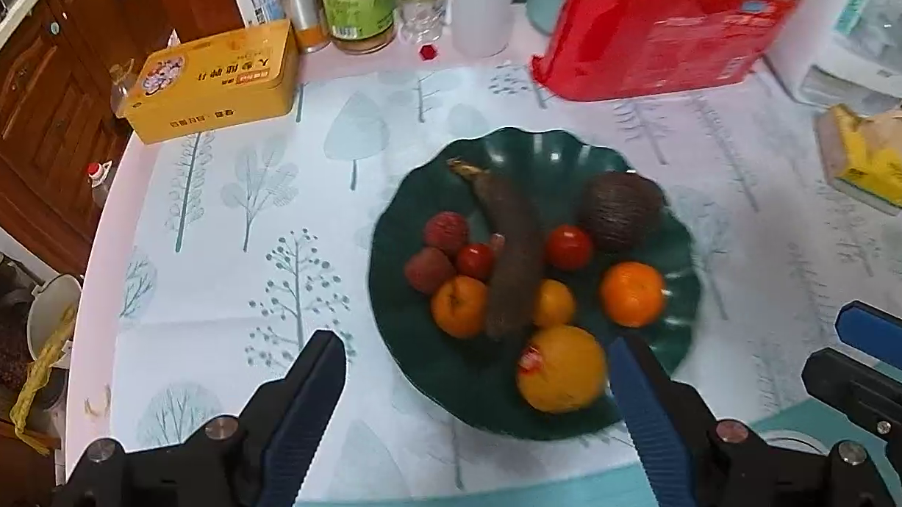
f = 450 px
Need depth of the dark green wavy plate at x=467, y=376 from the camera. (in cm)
28.4 cm
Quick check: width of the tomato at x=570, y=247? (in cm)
3.3 cm
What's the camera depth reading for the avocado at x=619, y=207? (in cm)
30.3 cm
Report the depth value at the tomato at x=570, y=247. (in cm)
30.5 cm
